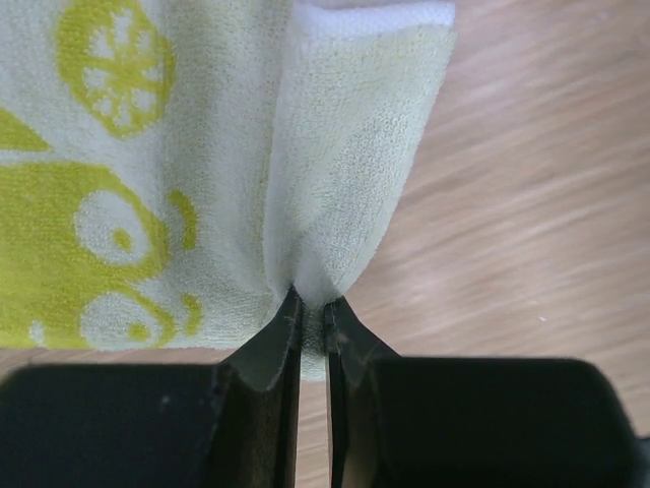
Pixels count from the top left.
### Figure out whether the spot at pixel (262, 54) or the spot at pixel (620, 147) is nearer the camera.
The spot at pixel (262, 54), it seems.

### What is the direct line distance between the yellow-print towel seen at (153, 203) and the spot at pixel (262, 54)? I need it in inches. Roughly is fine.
Roughly 2 inches.

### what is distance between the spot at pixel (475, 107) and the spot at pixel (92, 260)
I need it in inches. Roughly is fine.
The distance is about 5 inches.

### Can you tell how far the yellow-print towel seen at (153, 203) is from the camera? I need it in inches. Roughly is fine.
Close to 5 inches.

